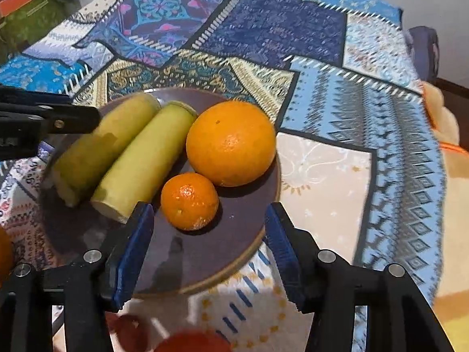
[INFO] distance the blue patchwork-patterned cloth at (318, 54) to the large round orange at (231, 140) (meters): 0.224
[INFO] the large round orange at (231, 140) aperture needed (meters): 0.059
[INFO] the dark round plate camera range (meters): 0.145
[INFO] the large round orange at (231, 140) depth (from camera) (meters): 0.155
